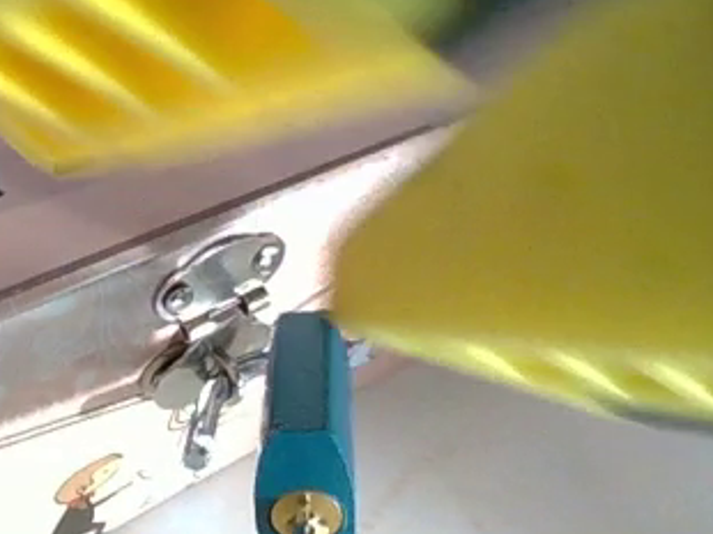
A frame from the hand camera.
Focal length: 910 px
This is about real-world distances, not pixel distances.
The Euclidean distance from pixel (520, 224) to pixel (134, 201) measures 6.0 centimetres.
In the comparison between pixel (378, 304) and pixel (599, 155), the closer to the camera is pixel (599, 155).
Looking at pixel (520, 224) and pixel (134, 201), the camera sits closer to pixel (520, 224).
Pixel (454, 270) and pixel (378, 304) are 1.3 centimetres apart.
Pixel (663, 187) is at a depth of 7.9 centimetres.
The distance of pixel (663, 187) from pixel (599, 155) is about 0.8 centimetres.
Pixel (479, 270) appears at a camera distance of 9.3 centimetres.
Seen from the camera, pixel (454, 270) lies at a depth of 9.6 centimetres.
